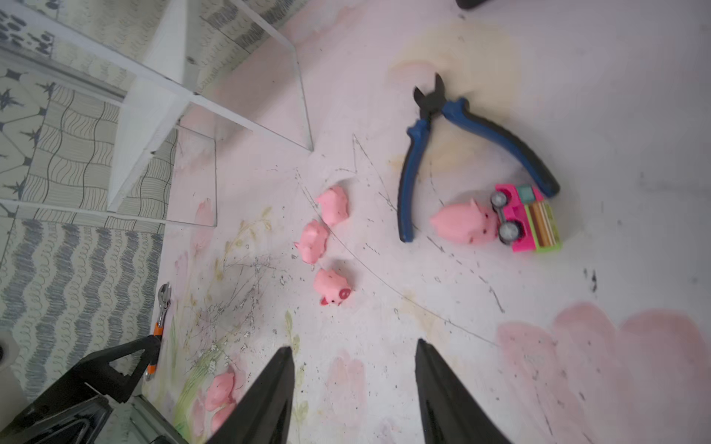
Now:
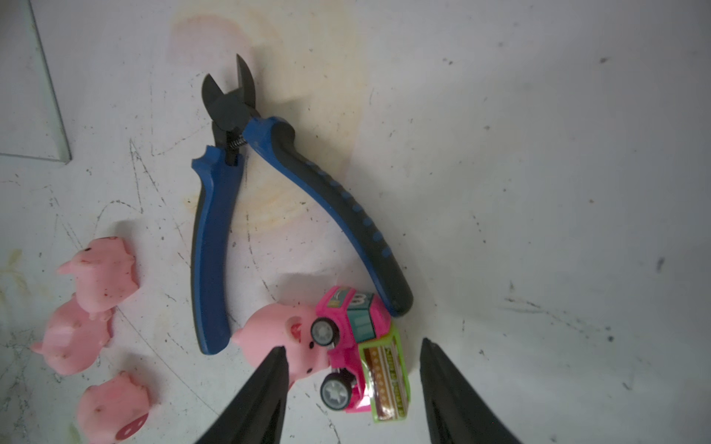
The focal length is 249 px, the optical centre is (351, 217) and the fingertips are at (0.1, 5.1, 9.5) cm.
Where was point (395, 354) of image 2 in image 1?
[550, 211]
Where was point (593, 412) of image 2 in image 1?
out of view
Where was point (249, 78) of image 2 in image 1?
[441, 84]
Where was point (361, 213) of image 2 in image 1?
[522, 140]
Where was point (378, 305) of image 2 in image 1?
[536, 188]
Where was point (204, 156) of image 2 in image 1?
[416, 124]
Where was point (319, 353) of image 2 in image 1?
[491, 221]
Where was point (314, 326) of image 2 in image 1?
[492, 196]
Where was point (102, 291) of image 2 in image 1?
[337, 210]
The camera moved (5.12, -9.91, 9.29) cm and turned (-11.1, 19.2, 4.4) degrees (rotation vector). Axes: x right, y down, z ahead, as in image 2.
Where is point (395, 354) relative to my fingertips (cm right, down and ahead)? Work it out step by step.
In image 1: (550, 211)
Lens distortion: small
Without the rotation = (550, 211) rotated by (11.1, -19.2, -4.4) degrees = (439, 157)
Parallax in y = 157 - 354 = -197 px
Pixels from centre = 157 - 217 = -60 px
Depth = (focal length * move down - pixels from centre * move ahead) / parallax = (249 * (-9.91) - (-60) * 9.29) / (-197) = (-2467.59 - (-557.4)) / (-197) = -1910.19 / (-197) = 9.7 cm
Right of the camera ~ 1.7 cm
Down from the camera ~ 5.0 cm
From the fingertips = (right, down, depth) - fingertips = (1.7, 5.0, 9.7) - (0.1, 5.1, 9.5) = (1.6, -0.1, 0.2) cm
Between the fingers? yes
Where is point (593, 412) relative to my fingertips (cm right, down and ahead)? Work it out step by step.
In image 1: out of view, so can't triangulate
Depth ~ 9.9 cm
Right of the camera ~ 9.6 cm
Down from the camera ~ 7.3 cm
From the fingertips = (right, down, depth) - fingertips = (9.6, 7.3, 9.9) - (0.1, 5.1, 9.5) = (9.5, 2.2, 0.4) cm
Between the fingers? no
